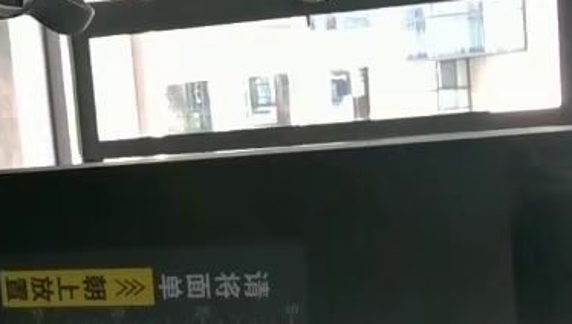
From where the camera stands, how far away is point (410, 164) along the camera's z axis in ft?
1.09

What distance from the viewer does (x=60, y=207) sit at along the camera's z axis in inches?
13.19

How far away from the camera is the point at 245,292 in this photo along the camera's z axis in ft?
1.10

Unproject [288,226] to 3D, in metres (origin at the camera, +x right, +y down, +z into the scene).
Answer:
(0.000, 0.032, 0.333)

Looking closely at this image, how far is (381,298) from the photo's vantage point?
33.5 cm

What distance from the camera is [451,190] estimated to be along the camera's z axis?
333 millimetres

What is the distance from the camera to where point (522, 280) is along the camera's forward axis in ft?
1.11

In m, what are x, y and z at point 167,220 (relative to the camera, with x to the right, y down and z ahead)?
(-0.061, 0.030, 0.333)

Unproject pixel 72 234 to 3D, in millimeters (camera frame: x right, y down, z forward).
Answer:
(-112, 38, 335)

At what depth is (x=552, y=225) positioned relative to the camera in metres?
0.34

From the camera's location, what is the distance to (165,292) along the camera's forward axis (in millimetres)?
335

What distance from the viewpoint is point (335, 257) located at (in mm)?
334
